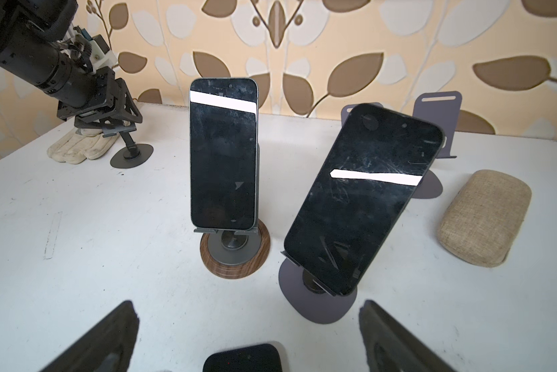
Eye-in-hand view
Operator question: is the grey-purple stand at 311,303 to the gripper's left in this view?
[A] No
[B] Yes
A
How far away is the wood-rimmed phone stand at 234,258 from the hand's fingertips?
[A] 187 millimetres
[B] 122 millimetres
[C] 79 millimetres
A
Is the grey-purple stand at 311,303 still farther away than 74 millimetres along the line the tool tip is pointing?
[A] Yes
[B] No
A
